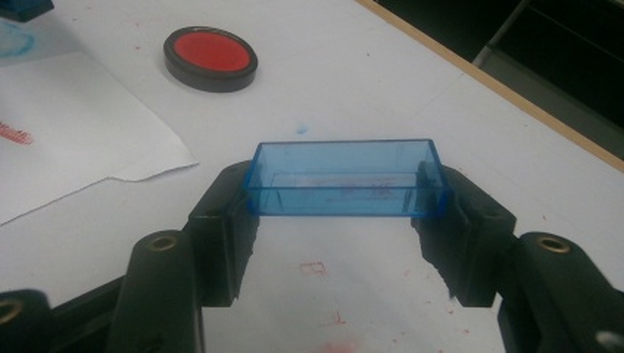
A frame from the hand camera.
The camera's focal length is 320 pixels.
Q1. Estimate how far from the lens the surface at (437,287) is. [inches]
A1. 7.1 inches

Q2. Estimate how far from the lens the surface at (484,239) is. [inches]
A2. 2.7 inches

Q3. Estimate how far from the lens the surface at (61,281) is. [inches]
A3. 5.1 inches

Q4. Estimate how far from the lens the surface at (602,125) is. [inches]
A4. 50.8 inches

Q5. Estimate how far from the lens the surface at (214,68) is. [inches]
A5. 9.0 inches

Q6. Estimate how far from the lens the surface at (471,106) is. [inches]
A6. 13.4 inches

